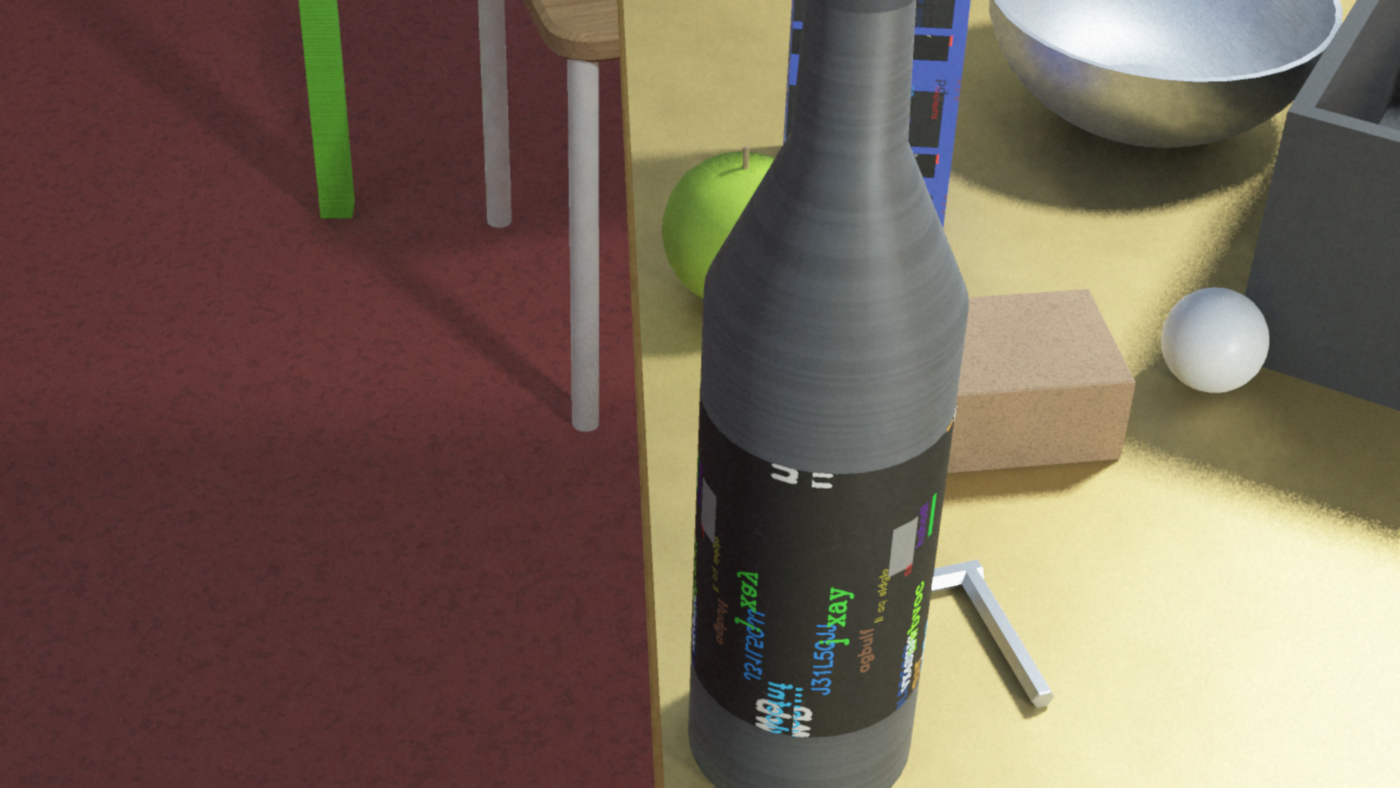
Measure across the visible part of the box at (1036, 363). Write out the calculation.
True span: about 7.1 cm
Endpoints: (1032, 293), (1044, 464)
Apparent span = sqrt((1044 - 1032)^2 + (464 - 293)^2) = 171 px
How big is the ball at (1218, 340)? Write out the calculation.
True span: about 4.2 cm
Endpoints: (1161, 340), (1268, 340)
Apparent span = 1268 - 1161 = 107 px
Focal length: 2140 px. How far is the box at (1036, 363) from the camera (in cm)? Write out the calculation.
Distance from the camera = focal length * true span / apparent span = 2140 * 7.1 / 171 = 88.9 cm
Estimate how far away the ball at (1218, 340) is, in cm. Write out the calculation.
Distance from the camera = focal length * true span / apparent span = 2140 * 4.2 / 107 = 84.0 cm
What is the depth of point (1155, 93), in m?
0.960
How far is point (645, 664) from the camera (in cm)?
193.9
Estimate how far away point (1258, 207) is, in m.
0.989
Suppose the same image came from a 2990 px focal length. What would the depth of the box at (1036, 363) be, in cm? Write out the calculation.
Distance from the camera = focal length * true span / apparent span = 2990 * 7.1 / 171 = 124.1 cm
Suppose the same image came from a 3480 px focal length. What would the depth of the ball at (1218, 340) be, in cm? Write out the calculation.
Distance from the camera = focal length * true span / apparent span = 3480 * 4.2 / 107 = 136.6 cm
